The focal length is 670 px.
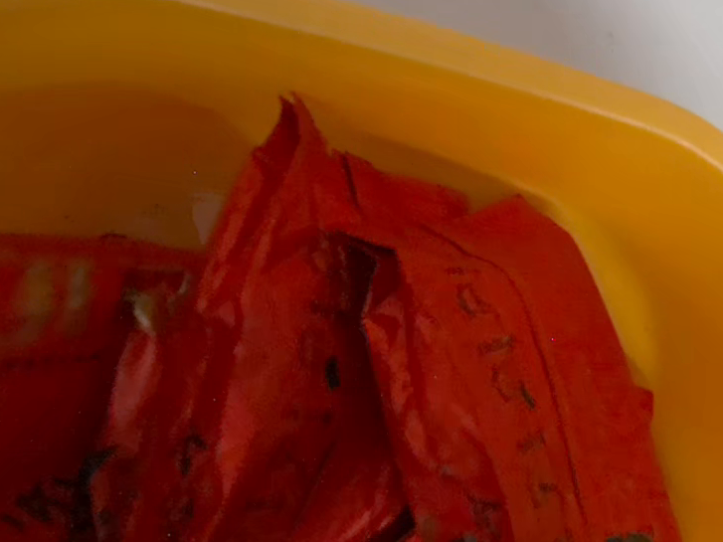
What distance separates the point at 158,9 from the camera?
98mm

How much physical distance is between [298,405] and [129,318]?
34 mm

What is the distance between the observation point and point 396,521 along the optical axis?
0.129m

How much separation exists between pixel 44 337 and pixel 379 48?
6.3cm

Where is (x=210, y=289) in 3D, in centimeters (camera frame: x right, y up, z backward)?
(-2.2, -0.2, -11.9)

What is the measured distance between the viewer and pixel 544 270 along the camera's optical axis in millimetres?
129

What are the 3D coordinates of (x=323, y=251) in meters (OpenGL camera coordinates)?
(-0.005, 0.004, -0.118)

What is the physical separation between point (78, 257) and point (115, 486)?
3.8 centimetres

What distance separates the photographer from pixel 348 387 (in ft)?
0.388

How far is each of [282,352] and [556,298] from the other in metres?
0.050

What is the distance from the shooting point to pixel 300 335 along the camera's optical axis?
0.380 ft

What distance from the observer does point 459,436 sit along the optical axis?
0.105 metres

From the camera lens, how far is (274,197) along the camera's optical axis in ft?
0.392

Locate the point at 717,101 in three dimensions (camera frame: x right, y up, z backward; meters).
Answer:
(0.094, 0.042, -0.159)

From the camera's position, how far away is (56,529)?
0.418 ft

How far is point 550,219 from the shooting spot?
0.467 ft
